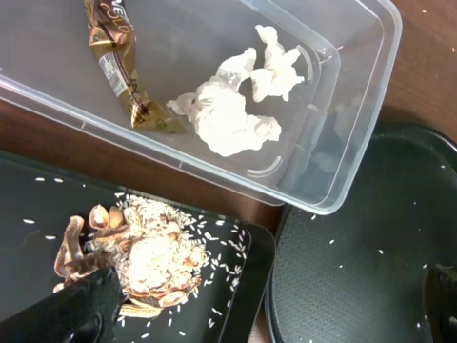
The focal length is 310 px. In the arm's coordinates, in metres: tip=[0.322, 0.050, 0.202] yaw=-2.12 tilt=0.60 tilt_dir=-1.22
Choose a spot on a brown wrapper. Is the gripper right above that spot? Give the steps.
Brown wrapper: pixel (111, 29)
Going straight down, the gripper lands at: (185, 207)
Gap right in the picture ~ -0.060 m
Gap up in the picture ~ 0.143 m
Picture right, in the arm's axes = (cos(yaw), sin(yaw)) = (cos(-2.12), sin(-2.12)) = (-0.522, -0.853)
Picture up, in the arm's axes = (-sin(yaw), cos(yaw)) = (0.853, -0.522)
Move = gap right * picture right + gap up * picture up = -0.060 * (-0.522, -0.853) + 0.143 * (0.853, -0.522) = (0.153, -0.023) m
Goal = tip + move = (0.322, 0.050) + (0.153, -0.023) = (0.475, 0.027) m
Distance to move = sqrt(0.153**2 + (-0.023)**2) = 0.155 m
Lined up (within 0.02 m)? 0.155 >= 0.02, so no
